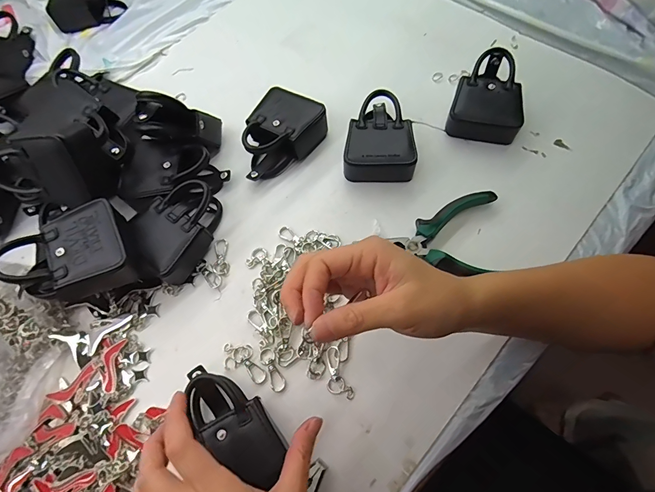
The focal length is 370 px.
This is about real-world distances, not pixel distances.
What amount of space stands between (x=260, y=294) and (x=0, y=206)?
29.6cm

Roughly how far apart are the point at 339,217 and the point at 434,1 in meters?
0.360

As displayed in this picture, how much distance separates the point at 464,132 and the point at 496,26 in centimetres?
19.3

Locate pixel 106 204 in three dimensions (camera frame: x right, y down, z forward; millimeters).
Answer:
(-202, -38, 338)

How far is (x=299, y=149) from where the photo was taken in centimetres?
40.8

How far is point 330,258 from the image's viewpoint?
9.39 inches

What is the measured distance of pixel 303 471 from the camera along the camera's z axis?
25.0 cm

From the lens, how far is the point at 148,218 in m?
0.366

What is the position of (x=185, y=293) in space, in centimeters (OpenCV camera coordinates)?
(-14.3, 4.7, 37.1)

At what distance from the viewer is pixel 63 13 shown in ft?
1.749

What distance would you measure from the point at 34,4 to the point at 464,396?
2.499ft

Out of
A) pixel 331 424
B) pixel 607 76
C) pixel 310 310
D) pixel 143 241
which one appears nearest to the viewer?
pixel 310 310

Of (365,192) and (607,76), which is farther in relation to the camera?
(607,76)

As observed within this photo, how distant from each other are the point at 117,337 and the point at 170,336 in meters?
0.049

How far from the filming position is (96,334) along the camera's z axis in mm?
350

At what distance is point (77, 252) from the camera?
0.315 metres

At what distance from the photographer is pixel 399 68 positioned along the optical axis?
1.579 ft

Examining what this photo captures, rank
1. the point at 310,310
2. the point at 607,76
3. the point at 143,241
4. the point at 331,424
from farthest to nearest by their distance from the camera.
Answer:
the point at 607,76, the point at 143,241, the point at 331,424, the point at 310,310

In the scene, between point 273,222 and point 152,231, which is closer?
point 152,231

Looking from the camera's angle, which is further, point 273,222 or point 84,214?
point 273,222

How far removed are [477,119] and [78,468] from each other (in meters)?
0.497

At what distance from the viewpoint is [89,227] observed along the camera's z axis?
0.325 metres

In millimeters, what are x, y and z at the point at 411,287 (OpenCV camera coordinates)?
(52, 26, 230)
